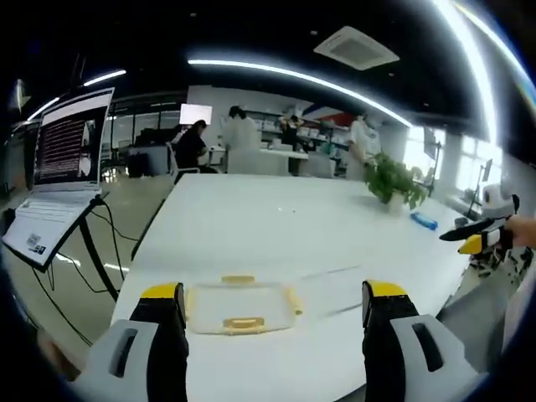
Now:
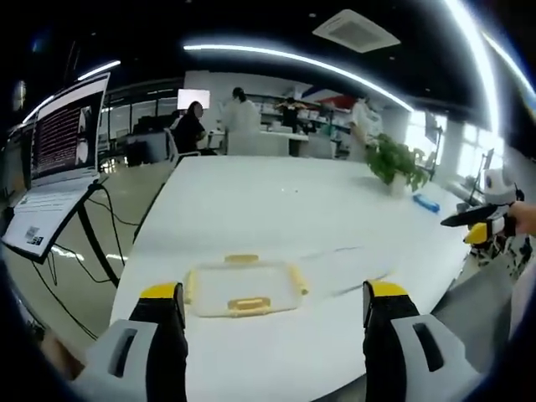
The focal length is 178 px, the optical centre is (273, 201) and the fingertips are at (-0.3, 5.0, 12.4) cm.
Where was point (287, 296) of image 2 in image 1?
[281, 317]
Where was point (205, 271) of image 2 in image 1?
[203, 290]
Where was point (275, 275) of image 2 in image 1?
[271, 295]
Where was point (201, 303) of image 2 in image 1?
[198, 321]
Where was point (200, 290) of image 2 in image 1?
[198, 308]
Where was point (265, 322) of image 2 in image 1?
[259, 340]
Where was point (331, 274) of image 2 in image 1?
[326, 294]
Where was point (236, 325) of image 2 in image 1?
[232, 342]
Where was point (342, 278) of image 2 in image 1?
[338, 298]
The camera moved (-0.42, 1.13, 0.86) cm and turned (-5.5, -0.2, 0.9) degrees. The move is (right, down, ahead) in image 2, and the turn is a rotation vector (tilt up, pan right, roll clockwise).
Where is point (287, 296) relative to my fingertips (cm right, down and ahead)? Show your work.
Match in image 1: (281, 317)
Lens distortion: too large to triangulate
Estimated depth ≈ 25.8 cm
Right of the camera ≈ 2.3 cm
Down from the camera ≈ 15.5 cm
From the fingertips = (right, down, depth) - fingertips = (2.3, 15.5, 25.8) - (-0.3, 5.0, 12.4) = (2.6, 10.5, 13.4) cm
Between the fingers? no
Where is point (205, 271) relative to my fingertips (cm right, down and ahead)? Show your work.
Match in image 1: (203, 290)
Lens distortion: too large to triangulate
Estimated depth ≈ 28.5 cm
Right of the camera ≈ -12.2 cm
Down from the camera ≈ 12.7 cm
From the fingertips = (right, down, depth) - fingertips = (-12.2, 12.7, 28.5) - (-0.3, 5.0, 12.4) = (-11.9, 7.7, 16.1) cm
Between the fingers? no
